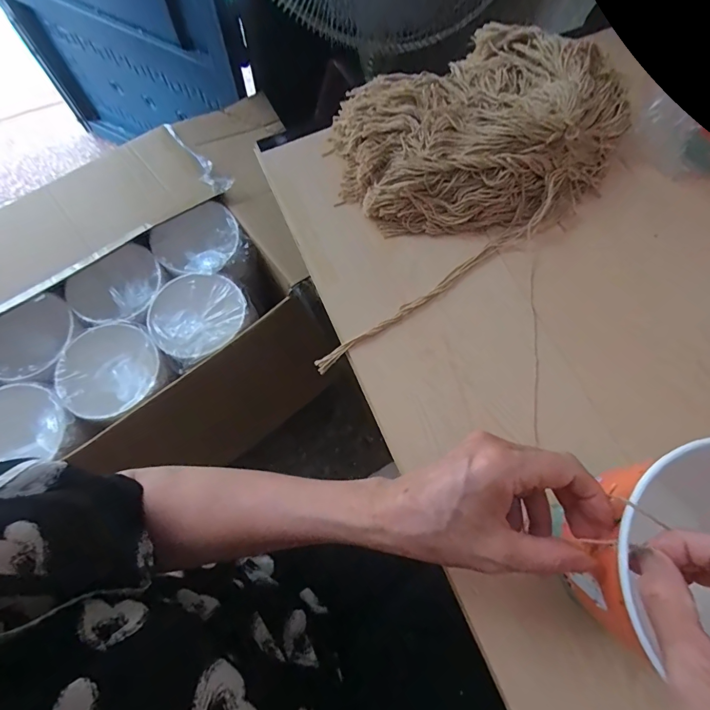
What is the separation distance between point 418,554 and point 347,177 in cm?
39.7

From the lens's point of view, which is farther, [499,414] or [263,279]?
[263,279]

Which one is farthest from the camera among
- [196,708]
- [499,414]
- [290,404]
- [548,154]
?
[290,404]

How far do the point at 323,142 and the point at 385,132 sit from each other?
0.08 metres

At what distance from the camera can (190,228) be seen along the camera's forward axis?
758 millimetres

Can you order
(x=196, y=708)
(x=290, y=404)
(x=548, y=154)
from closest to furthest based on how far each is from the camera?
(x=196, y=708), (x=548, y=154), (x=290, y=404)

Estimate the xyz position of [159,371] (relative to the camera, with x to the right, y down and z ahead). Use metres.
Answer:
(-0.327, 0.028, 0.665)

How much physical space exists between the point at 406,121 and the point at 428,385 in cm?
28.5

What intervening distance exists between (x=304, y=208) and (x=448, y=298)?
0.19 meters

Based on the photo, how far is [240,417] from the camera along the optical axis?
2.366 feet

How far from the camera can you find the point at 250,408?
724 mm

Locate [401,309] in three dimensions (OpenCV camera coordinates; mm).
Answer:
(48, -47, 413)

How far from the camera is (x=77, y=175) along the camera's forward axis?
0.79 metres

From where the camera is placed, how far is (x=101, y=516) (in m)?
0.28

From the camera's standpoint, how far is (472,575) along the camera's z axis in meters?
0.35

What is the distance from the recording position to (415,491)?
0.26m

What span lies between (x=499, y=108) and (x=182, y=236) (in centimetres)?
58.5

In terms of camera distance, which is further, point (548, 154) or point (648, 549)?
point (548, 154)

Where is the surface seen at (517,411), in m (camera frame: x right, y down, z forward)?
(0.155, 0.054, 0.380)

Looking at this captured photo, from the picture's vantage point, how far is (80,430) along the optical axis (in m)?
0.64

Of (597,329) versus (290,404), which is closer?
(597,329)

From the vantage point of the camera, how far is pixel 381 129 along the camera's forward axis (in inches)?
17.33

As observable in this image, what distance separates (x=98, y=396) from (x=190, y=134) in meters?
0.57
